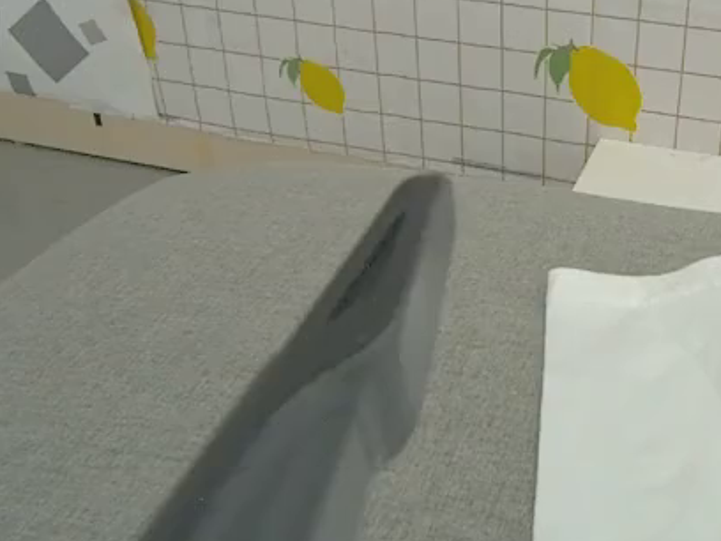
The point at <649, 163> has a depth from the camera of 89.4 centimetres.
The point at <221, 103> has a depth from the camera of 115.9 centimetres.
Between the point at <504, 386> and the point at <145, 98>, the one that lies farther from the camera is the point at <145, 98>.
